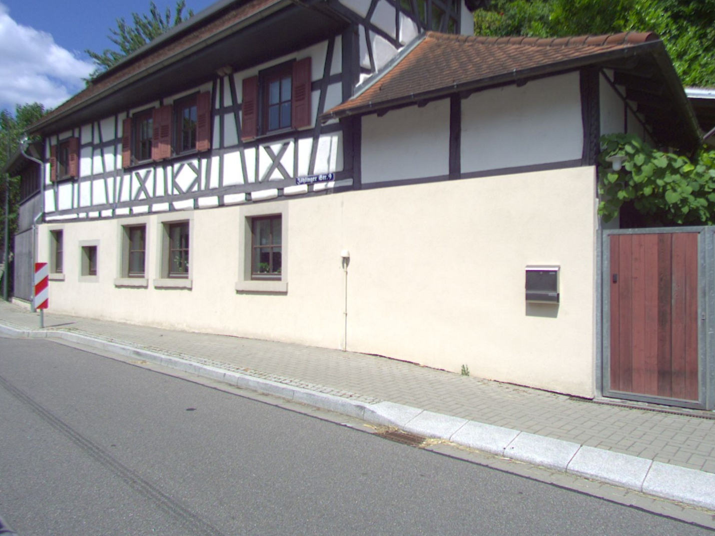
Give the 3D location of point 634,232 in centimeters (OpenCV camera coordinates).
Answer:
(313, -39, 551)

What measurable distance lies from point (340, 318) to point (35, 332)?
7.25 metres

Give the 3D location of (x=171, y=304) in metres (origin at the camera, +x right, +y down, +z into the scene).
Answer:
(-3.89, 0.74, 10.66)

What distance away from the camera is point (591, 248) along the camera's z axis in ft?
18.5

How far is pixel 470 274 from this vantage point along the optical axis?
21.5ft

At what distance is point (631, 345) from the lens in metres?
5.51

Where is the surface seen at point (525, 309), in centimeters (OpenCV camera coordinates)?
(207, 49, 610)

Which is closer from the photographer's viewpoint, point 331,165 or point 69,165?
point 331,165

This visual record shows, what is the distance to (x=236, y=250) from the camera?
953 centimetres

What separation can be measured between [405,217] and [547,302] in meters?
2.32

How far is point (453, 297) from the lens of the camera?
6694 mm

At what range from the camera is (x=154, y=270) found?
11.2 m

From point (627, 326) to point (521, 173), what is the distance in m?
2.15

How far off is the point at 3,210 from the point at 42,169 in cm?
878

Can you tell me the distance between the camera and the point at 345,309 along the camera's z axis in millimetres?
7867

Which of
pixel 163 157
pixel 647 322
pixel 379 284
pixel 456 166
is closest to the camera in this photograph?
pixel 647 322

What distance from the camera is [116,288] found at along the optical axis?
12049 millimetres

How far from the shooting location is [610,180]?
228 inches

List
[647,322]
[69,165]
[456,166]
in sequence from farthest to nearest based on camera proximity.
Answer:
1. [69,165]
2. [456,166]
3. [647,322]

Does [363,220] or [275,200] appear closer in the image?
[363,220]

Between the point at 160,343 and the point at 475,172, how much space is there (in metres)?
6.06

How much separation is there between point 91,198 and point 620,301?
12.8 m

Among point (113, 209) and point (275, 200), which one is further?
point (113, 209)
